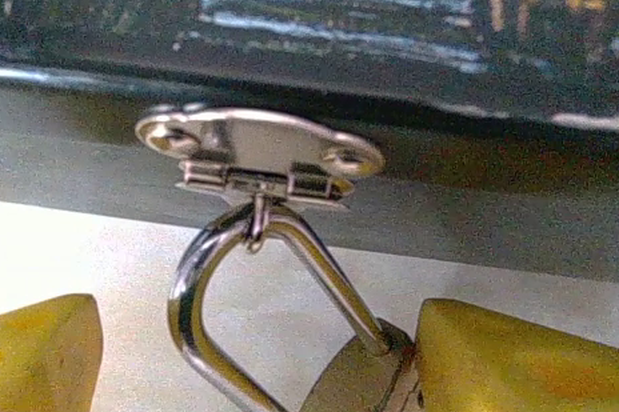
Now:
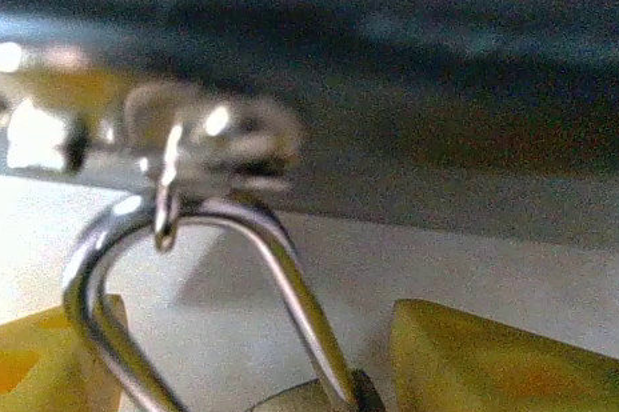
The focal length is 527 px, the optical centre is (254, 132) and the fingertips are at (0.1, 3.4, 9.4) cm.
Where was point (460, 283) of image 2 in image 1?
[483, 300]
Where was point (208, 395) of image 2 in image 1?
[281, 387]
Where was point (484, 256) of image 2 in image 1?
[504, 281]
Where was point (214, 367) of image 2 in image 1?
[278, 362]
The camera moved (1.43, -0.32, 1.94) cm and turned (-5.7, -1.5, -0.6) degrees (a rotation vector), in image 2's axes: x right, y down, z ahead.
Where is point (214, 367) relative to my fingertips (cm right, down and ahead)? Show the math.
In image 1: (278, 362)
Lens distortion: small
With the camera's turn undone = (278, 362) rotated by (5.7, 1.5, 0.6) degrees = (289, 303)
Shift in x = 289 - 214 = 75 px
Pixels from centre = 289 - 254 = 35 px
Depth = (focal length · move right - pixels from centre · move ahead) / shift = (527 · 1.43 - 35 · 1.94) / 75 = (753.61 - 67.9) / 75 = 685.71 / 75 = 9.1 cm
Right of the camera = (x - centre x) · depth / focal length = (214 - 254) · 9.1 / 527 = -0.7 cm
Down from the camera = (y - centre y) · depth / focal length = (367 - 132) · 9.1 / 527 = 4.1 cm
From the fingertips = (right, down, depth) - fingertips = (-0.7, 4.1, 9.1) - (0.1, 3.4, 9.4) = (-0.8, 0.7, -0.3) cm
Between the fingers? yes
